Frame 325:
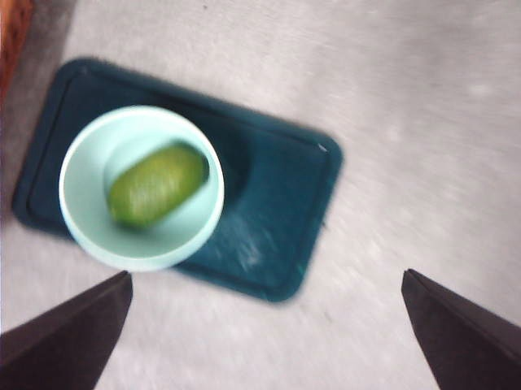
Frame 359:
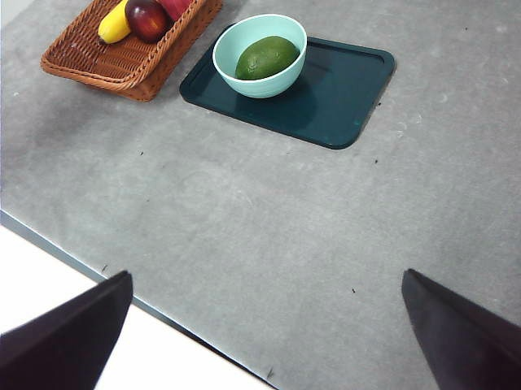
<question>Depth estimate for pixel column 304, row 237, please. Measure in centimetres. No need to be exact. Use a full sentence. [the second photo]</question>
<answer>The depth at pixel column 304, row 237 is 39 cm.</answer>
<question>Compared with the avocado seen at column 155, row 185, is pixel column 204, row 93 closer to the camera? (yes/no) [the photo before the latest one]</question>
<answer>no</answer>
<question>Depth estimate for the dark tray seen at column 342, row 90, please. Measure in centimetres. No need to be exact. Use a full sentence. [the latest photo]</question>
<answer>The dark tray seen at column 342, row 90 has a depth from the camera of 47 cm.</answer>
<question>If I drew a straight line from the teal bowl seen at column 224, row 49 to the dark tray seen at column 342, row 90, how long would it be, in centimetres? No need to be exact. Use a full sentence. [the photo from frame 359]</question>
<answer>distance from the teal bowl seen at column 224, row 49 to the dark tray seen at column 342, row 90 is roughly 16 cm</answer>
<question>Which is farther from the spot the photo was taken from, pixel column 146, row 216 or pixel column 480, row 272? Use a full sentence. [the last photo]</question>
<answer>Looking at pixel column 146, row 216 and pixel column 480, row 272, the one further back is pixel column 146, row 216.</answer>
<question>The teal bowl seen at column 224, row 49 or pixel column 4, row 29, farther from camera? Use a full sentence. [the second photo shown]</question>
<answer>Of the teal bowl seen at column 224, row 49 and pixel column 4, row 29, the camera is farther from pixel column 4, row 29.</answer>
